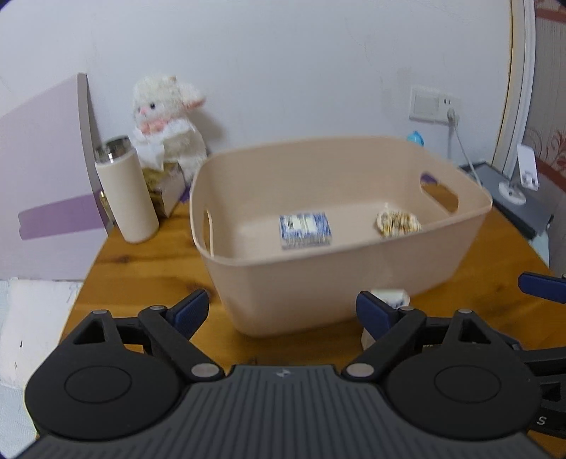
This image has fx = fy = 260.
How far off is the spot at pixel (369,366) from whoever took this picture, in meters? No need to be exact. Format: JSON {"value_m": 0.06}
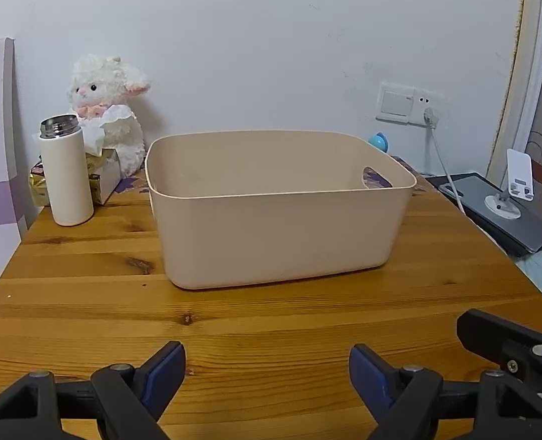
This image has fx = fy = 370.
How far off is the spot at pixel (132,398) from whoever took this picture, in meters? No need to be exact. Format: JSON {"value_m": 0.08}
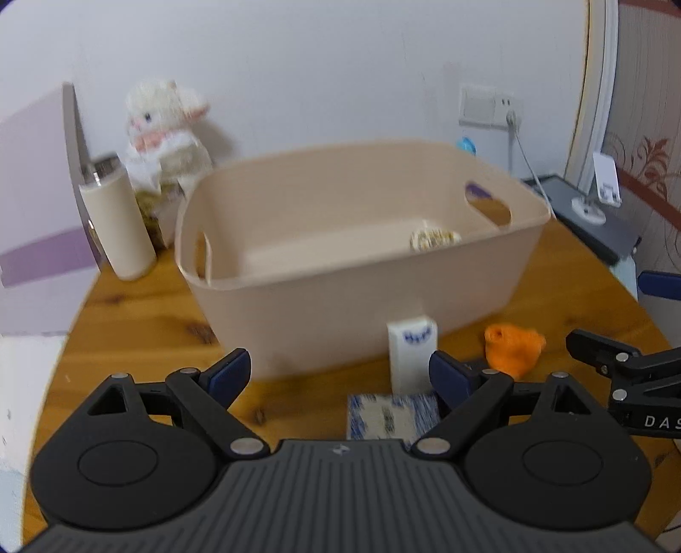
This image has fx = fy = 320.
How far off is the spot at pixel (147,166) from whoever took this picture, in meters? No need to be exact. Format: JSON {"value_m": 0.37}
